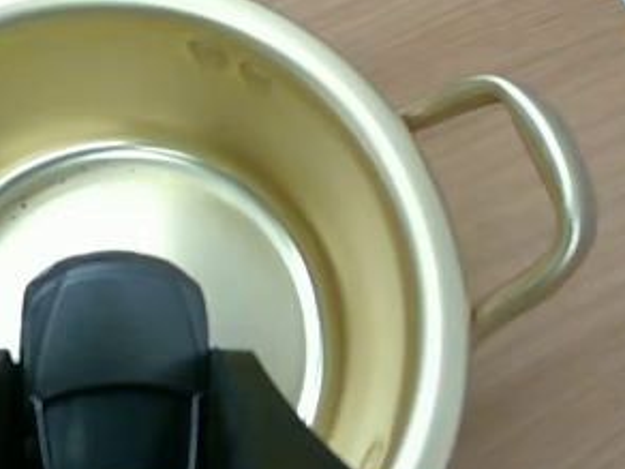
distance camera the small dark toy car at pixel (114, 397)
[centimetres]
10.6 centimetres

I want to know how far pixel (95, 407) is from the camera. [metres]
0.106 metres

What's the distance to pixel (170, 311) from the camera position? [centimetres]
11.4 centimetres

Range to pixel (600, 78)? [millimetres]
293 millimetres

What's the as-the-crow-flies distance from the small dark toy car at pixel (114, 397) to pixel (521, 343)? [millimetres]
180 millimetres

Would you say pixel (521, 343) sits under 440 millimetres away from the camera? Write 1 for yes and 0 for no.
1

